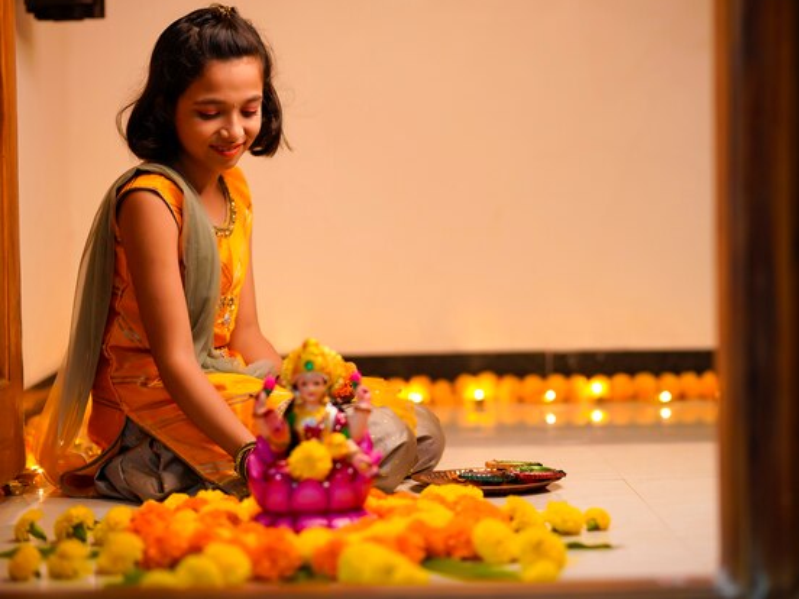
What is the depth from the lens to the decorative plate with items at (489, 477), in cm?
558.8
